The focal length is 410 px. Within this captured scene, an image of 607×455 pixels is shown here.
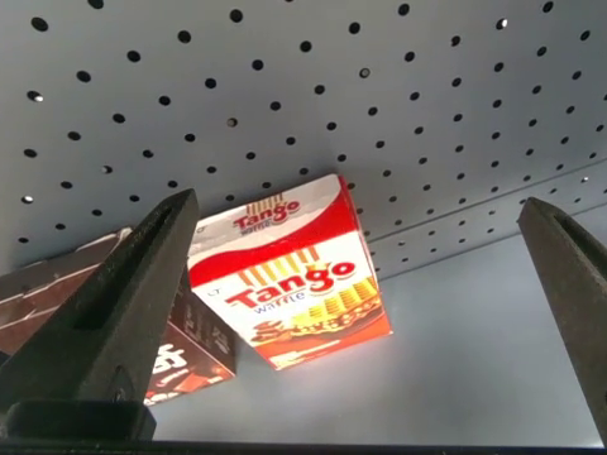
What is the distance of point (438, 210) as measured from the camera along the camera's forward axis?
30.3 centimetres

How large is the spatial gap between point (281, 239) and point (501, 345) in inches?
7.24

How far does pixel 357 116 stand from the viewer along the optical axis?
0.24 m

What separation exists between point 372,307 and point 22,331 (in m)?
0.21

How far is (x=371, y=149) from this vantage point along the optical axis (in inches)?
10.01

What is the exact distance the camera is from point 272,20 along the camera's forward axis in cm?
19.0

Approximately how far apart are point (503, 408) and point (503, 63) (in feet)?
0.71

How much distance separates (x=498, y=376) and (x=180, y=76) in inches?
10.72

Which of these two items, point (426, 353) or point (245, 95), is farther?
point (426, 353)

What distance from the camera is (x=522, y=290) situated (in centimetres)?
30.9

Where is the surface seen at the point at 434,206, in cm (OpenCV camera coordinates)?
(9.6, -1.5, 29.9)

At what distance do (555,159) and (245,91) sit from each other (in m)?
0.22

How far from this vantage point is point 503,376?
0.912ft

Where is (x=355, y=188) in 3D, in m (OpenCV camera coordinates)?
(0.035, -0.026, 0.276)

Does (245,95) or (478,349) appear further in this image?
(478,349)

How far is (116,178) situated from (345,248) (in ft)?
0.44

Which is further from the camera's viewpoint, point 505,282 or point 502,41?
point 505,282

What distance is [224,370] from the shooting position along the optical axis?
33.0cm

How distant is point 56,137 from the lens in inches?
8.35

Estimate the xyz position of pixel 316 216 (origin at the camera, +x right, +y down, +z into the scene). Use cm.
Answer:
(0.8, -0.6, 23.0)

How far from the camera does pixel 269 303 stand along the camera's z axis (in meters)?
0.26
